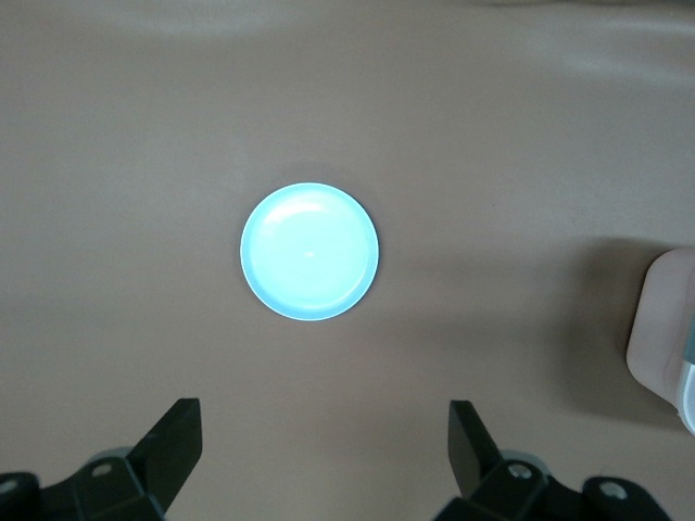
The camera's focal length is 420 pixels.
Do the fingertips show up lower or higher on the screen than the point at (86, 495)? higher
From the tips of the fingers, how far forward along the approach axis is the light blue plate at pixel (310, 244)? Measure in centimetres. 41.8 cm
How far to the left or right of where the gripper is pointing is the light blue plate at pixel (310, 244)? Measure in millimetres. 46 mm left
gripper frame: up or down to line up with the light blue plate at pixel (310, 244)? up
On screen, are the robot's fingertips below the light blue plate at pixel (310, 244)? yes
